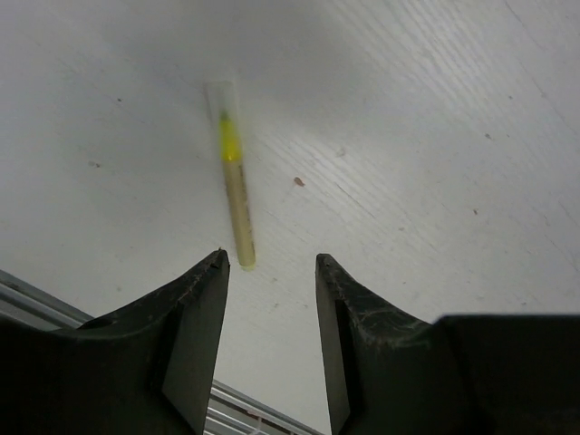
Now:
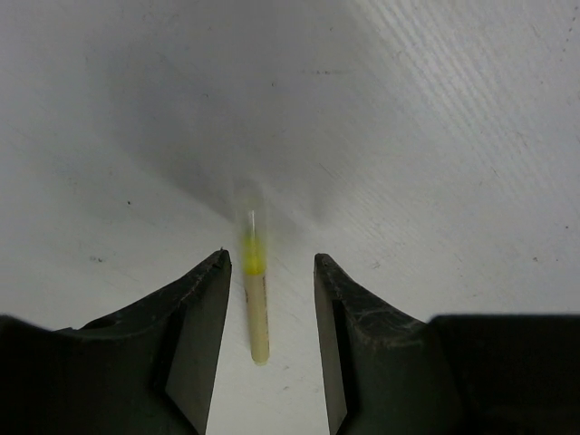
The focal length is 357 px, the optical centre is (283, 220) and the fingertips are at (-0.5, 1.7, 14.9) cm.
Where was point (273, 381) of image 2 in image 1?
[262, 296]
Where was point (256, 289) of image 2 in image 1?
[234, 179]
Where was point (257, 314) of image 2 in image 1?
[238, 207]
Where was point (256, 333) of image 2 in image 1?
[239, 230]
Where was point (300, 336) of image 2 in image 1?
[282, 238]
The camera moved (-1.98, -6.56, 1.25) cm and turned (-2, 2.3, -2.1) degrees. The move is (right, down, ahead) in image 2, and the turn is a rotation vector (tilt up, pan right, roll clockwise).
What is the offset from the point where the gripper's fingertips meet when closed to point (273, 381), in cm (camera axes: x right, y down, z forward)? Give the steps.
Same point in image 1: (262, 296)
Lens distortion: small
Corrected for the turn = (262, 296) rotated by (2, -2.3, 2.1) degrees = (245, 282)
Parallax in y = 282 − 381 = -99 px
Pixels from centre = 282 − 220 = 62 px
Depth = (focal length × move down − pixels from centre × move ahead) / parallax = (357 × (-6.56) − 62 × 1.25) / (-99) = (-2341.92 − 77.5) / (-99) = -2419.42 / (-99) = 24.4 cm
Right of the camera = (x − centre x) × depth / focal length = (273 − 283) × 24.4 / 357 = -0.7 cm
Down from the camera = (y − centre y) × depth / focal length = (381 − 220) × 24.4 / 357 = 11.0 cm
From the fingertips = (right, down, depth) − fingertips = (-0.7, 11.0, 24.4) − (-0.5, 1.7, 14.9) = (-0.2, 9.3, 9.5) cm
Is that point where the fingertips would close? no
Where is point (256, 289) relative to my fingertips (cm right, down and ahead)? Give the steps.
Same point in image 1: (234, 179)
Lens distortion: small
Corrected for the turn = (234, 179) rotated by (2, -2.3, 2.1) degrees = (221, 164)
Parallax in y = 164 − 289 = -125 px
Pixels from centre = 164 − 220 = -56 px
Depth = (focal length × move down − pixels from centre × move ahead) / parallax = (357 × (-6.56) − (-56) × 1.25) / (-125) = (-2341.92 − (-70)) / (-125) = -2271.92 / (-125) = 18.2 cm
Right of the camera = (x − centre x) × depth / focal length = (256 − 283) × 18.2 / 357 = -1.4 cm
Down from the camera = (y − centre y) × depth / focal length = (289 − 220) × 18.2 / 357 = 3.5 cm
From the fingertips = (right, down, depth) − fingertips = (-1.4, 3.5, 18.2) − (-0.5, 1.7, 14.9) = (-0.9, 1.8, 3.3) cm
Is that point where the fingertips would close? no
